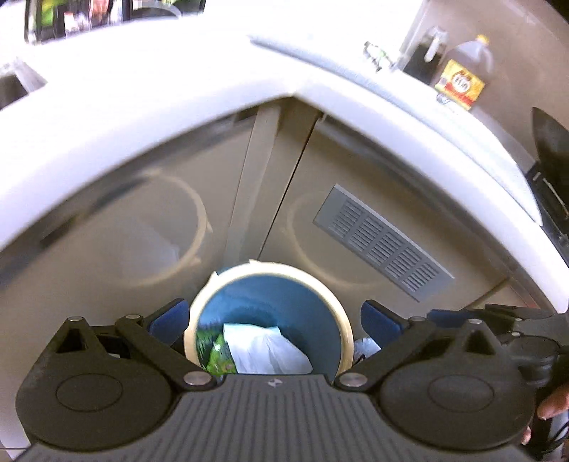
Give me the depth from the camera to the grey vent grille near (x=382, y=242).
35.7 cm

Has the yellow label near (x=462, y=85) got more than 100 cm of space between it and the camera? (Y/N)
N

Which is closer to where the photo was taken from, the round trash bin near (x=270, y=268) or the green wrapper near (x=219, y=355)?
The round trash bin

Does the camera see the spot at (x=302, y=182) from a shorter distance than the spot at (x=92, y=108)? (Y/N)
N

